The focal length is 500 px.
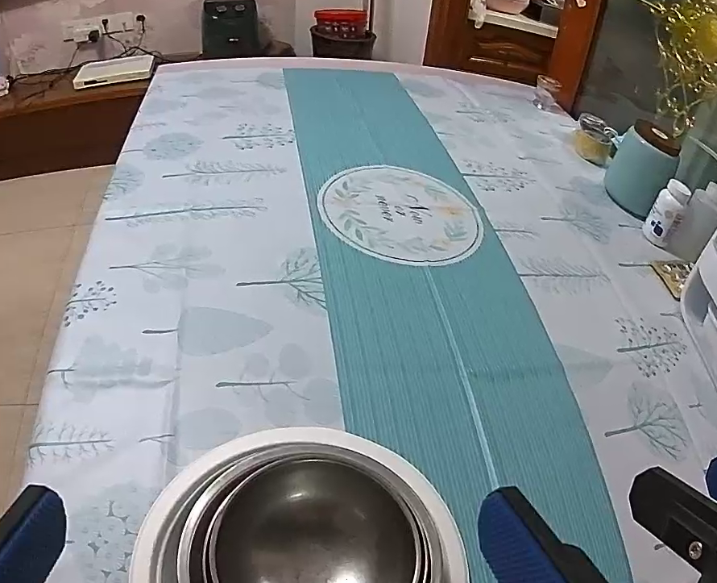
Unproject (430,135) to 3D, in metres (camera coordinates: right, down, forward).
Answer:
(0.123, -0.254, 0.780)

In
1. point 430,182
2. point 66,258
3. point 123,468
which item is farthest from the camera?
point 66,258

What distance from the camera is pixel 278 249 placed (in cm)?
52.7

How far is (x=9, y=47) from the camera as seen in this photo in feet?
5.626

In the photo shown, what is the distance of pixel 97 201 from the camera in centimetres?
175.5

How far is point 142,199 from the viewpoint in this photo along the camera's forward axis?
1.858ft

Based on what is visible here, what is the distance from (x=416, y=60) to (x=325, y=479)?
2114 mm

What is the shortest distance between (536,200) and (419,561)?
1.897 feet

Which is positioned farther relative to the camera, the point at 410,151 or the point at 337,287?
the point at 410,151

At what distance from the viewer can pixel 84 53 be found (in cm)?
186.2

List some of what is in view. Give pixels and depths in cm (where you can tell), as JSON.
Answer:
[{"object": "white plate", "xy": [444, 555]}, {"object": "teal runner", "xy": [416, 305], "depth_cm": 49.7}]

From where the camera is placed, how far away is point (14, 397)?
111.1 cm

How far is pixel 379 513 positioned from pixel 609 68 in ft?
3.360

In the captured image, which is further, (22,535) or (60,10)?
(60,10)

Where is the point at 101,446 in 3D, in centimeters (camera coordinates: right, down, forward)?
(-20.0, 12.0, 33.6)

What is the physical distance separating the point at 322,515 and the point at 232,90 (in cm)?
78.5

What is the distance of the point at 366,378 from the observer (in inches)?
16.69

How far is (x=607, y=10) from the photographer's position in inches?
32.94
